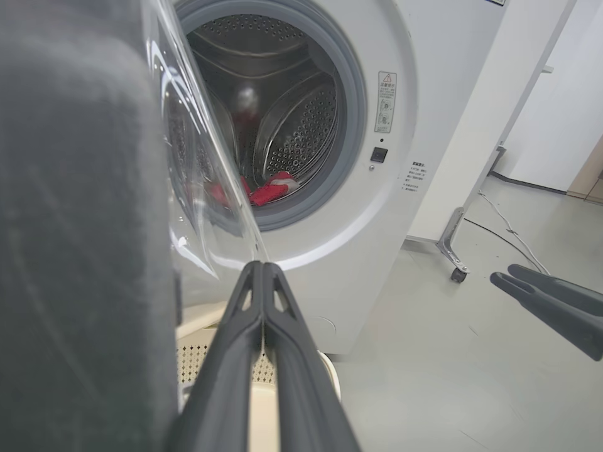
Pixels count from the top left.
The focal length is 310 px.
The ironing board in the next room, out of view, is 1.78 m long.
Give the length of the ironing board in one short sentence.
The ironing board is 1.78 m long.

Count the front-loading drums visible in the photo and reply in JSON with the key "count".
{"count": 1}

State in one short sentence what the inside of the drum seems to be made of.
The inside of the drum seems to be made of metal.

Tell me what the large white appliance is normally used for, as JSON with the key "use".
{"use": "washing clothes"}

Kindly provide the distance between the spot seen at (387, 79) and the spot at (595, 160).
3.498 m.

